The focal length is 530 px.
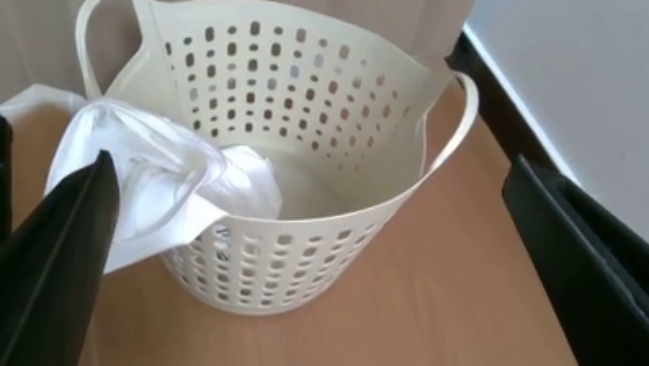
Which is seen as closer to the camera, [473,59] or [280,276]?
[280,276]

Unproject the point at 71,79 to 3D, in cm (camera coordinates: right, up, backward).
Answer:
(-48.5, 19.9, -97.3)

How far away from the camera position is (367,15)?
44.20 inches

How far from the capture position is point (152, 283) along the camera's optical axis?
0.836 m

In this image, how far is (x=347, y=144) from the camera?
0.909 meters

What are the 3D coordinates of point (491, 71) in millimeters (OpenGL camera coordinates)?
(351, 237, -1168)

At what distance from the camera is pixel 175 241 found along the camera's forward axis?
52.5cm

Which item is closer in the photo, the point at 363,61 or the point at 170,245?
the point at 170,245

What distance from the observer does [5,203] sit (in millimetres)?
857

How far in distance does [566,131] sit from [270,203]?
56.0cm

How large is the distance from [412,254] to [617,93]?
0.420 m

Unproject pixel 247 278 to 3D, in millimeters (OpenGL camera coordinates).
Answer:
(-101, -125, -678)

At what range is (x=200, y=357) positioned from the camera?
778mm

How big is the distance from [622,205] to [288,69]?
597 millimetres

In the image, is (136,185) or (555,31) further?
(555,31)

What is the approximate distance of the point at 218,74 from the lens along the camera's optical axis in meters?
0.848

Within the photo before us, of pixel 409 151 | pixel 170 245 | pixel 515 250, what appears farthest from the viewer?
pixel 515 250

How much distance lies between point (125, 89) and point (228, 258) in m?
0.264

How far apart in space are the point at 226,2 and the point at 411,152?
1.129 ft

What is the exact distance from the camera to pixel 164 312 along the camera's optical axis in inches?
31.90

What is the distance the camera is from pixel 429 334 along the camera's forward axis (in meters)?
0.868

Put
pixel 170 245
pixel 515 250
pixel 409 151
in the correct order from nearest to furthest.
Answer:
pixel 170 245, pixel 409 151, pixel 515 250

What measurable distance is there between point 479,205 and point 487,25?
395 mm
